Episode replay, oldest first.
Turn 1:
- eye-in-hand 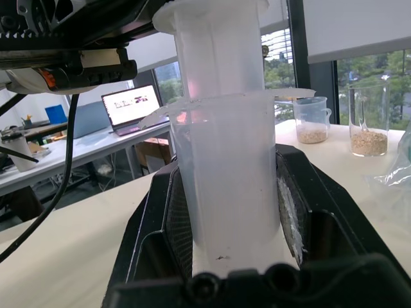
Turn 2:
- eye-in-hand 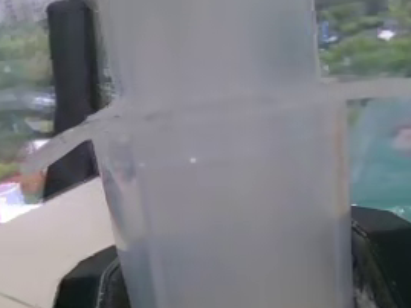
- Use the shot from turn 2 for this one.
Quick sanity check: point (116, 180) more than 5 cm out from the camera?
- yes
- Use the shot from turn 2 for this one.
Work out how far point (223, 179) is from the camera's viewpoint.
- about 7.4 cm
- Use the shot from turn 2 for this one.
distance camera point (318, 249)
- about 7.7 cm
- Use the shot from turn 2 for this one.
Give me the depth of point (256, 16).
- about 7.5 cm
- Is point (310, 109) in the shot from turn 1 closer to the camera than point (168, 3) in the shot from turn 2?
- no
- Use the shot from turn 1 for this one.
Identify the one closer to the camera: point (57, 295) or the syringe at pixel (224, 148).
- the syringe at pixel (224, 148)
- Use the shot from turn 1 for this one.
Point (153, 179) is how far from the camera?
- about 8.0 cm
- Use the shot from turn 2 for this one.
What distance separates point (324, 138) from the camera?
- about 7.6 cm
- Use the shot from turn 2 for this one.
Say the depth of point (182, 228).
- about 7.5 cm
